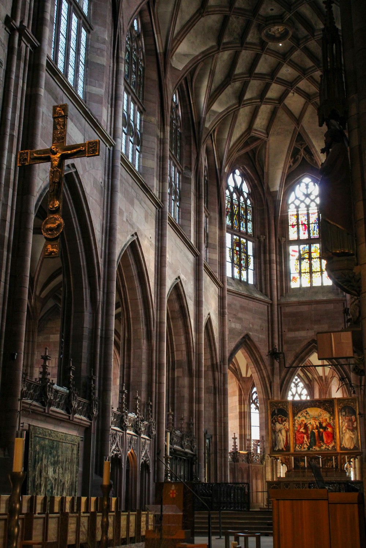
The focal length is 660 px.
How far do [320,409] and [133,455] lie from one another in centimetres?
675

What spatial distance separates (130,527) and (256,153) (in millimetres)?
25151

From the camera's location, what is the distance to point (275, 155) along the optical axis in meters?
33.3

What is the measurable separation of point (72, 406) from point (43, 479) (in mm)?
1779

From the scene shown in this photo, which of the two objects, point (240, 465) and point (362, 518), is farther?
point (240, 465)

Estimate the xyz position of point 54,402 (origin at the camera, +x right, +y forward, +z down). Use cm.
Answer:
(-265, 1359, 267)

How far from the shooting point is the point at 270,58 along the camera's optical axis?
2739 cm

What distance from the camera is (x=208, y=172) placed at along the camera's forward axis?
30172 millimetres

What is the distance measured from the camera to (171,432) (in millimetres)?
21219

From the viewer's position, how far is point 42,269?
77.6ft

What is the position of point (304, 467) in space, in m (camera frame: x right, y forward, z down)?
(3.83, 20.70, 6.09)

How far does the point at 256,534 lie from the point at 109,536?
2.31 meters

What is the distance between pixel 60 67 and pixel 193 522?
425 inches

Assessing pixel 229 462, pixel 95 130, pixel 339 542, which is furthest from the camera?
pixel 229 462

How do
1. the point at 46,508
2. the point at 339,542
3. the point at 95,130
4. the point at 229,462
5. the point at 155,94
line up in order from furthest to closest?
1. the point at 229,462
2. the point at 155,94
3. the point at 95,130
4. the point at 46,508
5. the point at 339,542

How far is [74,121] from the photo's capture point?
15555 millimetres

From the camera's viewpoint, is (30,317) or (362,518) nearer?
(362,518)

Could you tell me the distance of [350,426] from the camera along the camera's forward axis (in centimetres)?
2034

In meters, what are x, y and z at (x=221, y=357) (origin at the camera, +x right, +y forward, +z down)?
(1.69, 28.56, 3.61)

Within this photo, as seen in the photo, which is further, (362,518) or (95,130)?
(95,130)

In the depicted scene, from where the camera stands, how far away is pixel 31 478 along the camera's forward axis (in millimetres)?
12414

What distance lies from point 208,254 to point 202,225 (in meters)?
2.95

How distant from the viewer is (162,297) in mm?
20719
